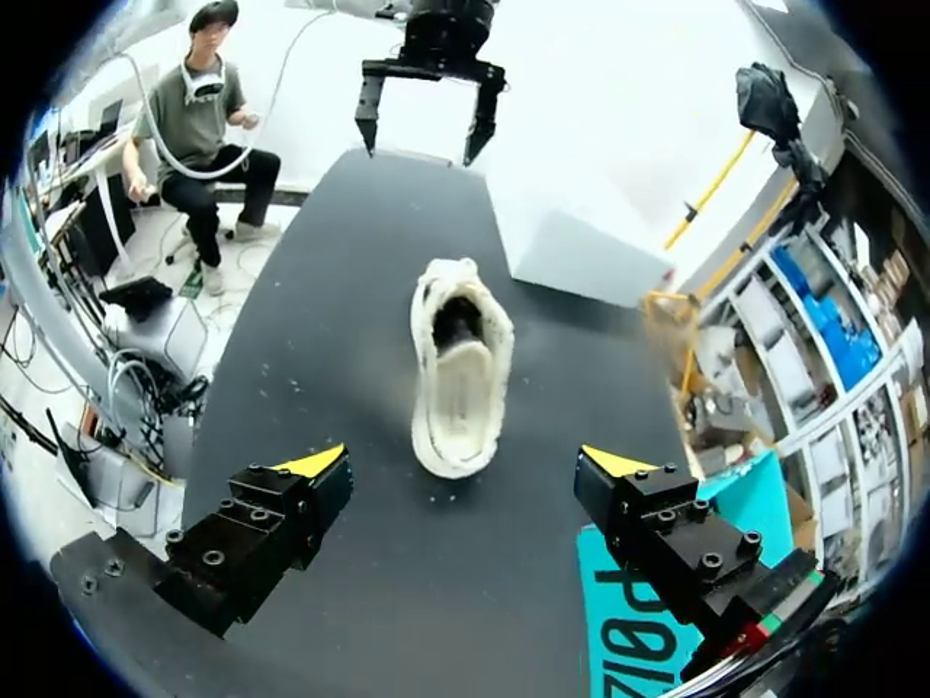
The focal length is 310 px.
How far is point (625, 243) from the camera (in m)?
0.43
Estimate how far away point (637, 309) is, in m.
0.59
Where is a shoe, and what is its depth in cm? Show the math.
Location: (461, 365)
Opposite edges: (418, 369), (511, 368)
Apparent size = √((511 − 418)² + (369 − 368)²) = 93 px
Physical size ≈ 8.8 cm
Depth = focal length × physical size ÷ apparent size = 310 × 8.8 ÷ 93 = 29.3 cm
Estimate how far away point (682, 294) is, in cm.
190.2
